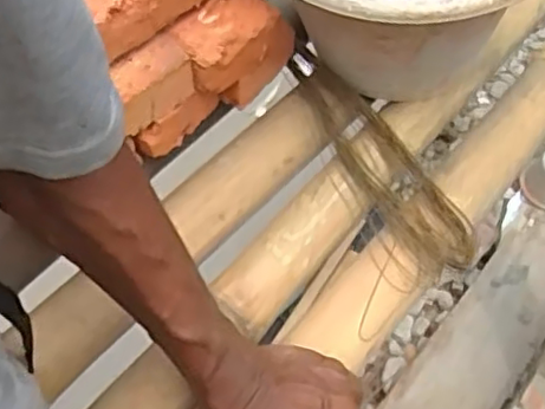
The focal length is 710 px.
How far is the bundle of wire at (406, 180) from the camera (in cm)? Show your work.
Edges: (288, 60), (462, 270)
Real size ≈ 22.6 cm
Apparent size = √((462 − 288)² + (270 − 60)²) = 273 px
Depth = focal length × real size / apparent size = 710 × 22.6 / 273 = 58.8 cm
